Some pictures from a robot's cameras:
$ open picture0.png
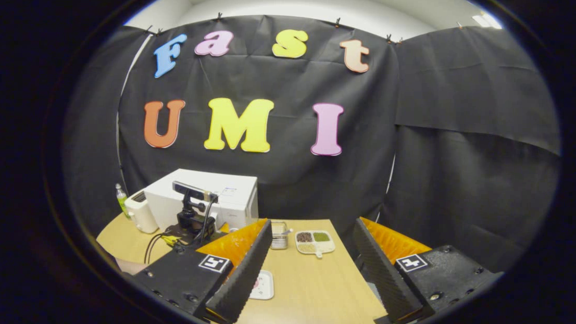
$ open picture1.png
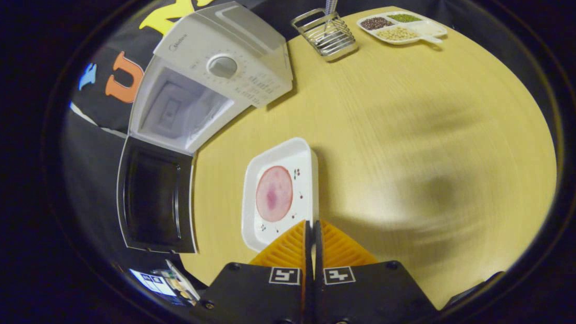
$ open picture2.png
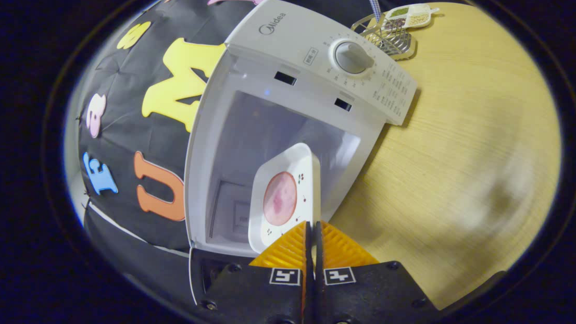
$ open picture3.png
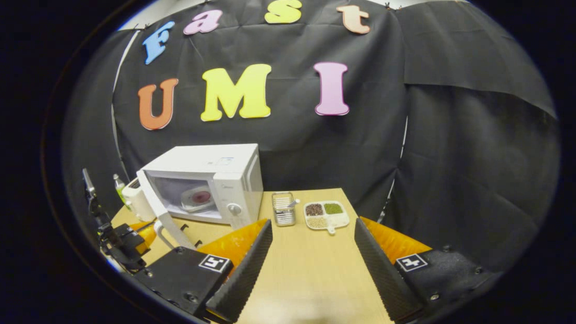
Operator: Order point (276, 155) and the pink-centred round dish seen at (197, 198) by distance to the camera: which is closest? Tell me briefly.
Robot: The pink-centred round dish seen at (197, 198) is closer to the camera.
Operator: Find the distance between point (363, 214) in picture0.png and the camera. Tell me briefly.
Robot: Maybe 98.5 centimetres.
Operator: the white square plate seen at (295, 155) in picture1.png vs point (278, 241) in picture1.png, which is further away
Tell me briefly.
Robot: My answer is the white square plate seen at (295, 155) in picture1.png.
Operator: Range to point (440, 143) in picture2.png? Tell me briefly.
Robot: Roughly 13.7 centimetres.
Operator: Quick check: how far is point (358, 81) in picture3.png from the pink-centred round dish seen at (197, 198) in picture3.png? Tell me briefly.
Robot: The distance is about 98.1 centimetres.
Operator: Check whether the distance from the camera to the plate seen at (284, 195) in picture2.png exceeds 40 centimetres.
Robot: no
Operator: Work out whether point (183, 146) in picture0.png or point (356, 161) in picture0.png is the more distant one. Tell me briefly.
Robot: Point (356, 161) in picture0.png, it's more distant.
